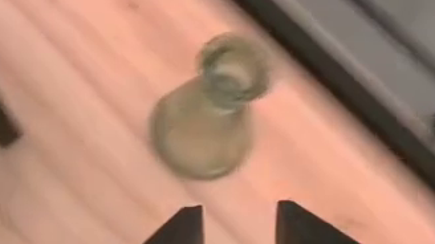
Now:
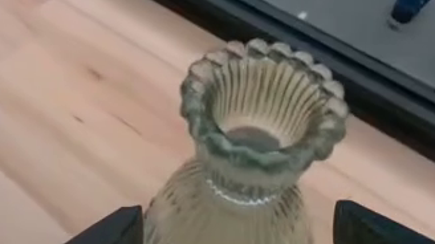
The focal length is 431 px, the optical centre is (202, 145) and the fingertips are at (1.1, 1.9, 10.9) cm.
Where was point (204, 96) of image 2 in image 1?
[213, 54]
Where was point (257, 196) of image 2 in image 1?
[225, 109]
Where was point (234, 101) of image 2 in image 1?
[225, 65]
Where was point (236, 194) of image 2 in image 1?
[216, 105]
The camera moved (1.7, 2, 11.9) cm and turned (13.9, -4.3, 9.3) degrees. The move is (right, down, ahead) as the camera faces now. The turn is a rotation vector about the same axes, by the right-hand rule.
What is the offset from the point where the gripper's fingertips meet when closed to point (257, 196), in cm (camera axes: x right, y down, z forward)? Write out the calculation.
Same point in image 1: (225, 109)
Lens distortion: small, but the parallax is too slight for a reliable depth
Estimated depth ≈ 11.4 cm
Right of the camera = (x − centre x) × depth / focal length = (257 − 202) × 11.4 / 431 = 1.5 cm
Down from the camera = (y − centre y) × depth / focal length = (196 − 145) × 11.4 / 431 = 1.3 cm
From the fingertips = (right, down, depth) − fingertips = (1.5, 1.3, 11.4) − (1.1, 1.9, 10.9) = (0.4, -0.6, 0.5) cm
If I closed now, would that point be between the fingertips? maybe
